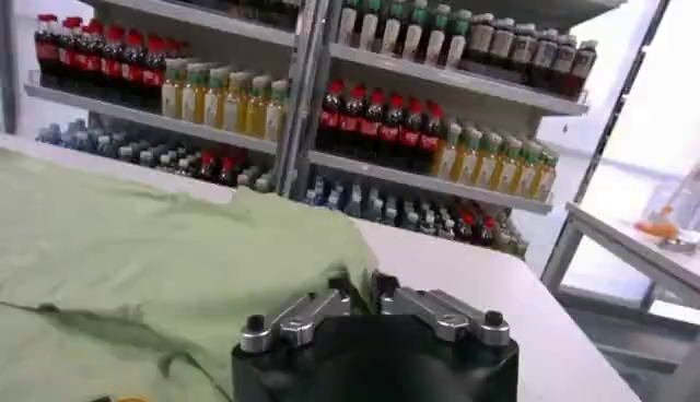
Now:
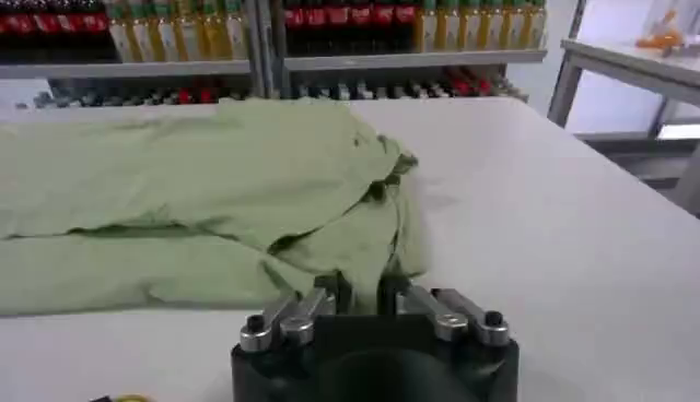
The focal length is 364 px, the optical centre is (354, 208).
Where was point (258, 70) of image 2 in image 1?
[283, 154]
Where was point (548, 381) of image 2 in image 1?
out of view
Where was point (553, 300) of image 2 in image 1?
out of view
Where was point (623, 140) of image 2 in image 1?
[616, 304]
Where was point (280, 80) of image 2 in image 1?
[300, 167]
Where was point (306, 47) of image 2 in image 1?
[332, 146]
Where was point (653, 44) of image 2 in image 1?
[650, 230]
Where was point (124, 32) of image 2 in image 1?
[174, 91]
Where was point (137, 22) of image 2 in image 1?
[188, 86]
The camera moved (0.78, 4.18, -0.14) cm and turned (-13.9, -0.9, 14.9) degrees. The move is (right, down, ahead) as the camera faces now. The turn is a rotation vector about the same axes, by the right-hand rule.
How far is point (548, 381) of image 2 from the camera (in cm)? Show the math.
Match in image 1: out of view, so can't triangulate
Depth: about 17.6 cm
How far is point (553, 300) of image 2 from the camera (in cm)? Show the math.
Match in image 1: out of view, so can't triangulate
Depth: about 22.0 cm
